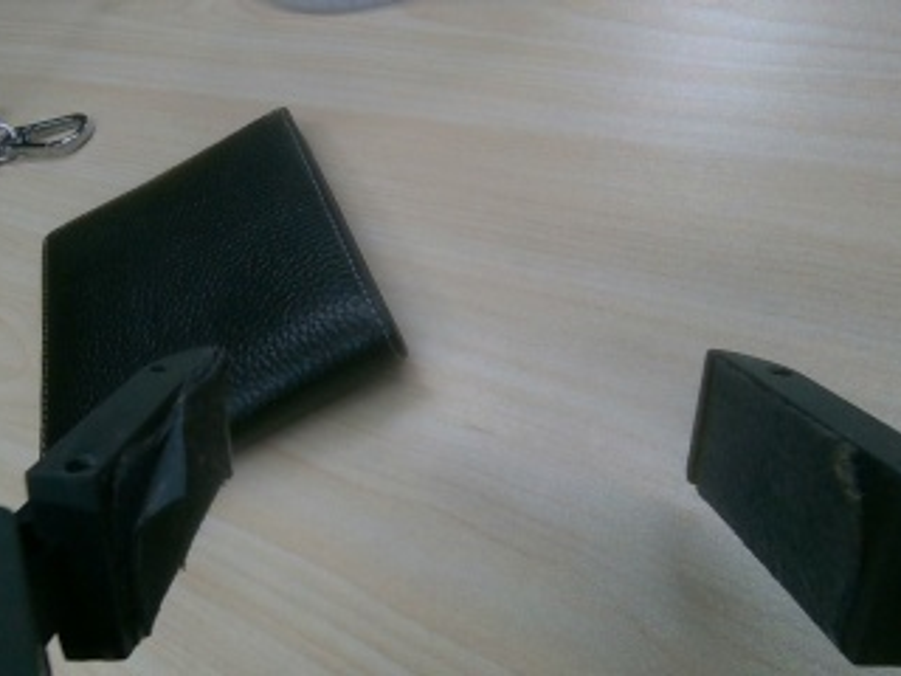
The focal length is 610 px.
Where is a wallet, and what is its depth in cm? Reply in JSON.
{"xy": [215, 260], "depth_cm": 17.7}
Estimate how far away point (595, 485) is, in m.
0.133
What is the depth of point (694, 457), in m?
0.096
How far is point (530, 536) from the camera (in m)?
0.131
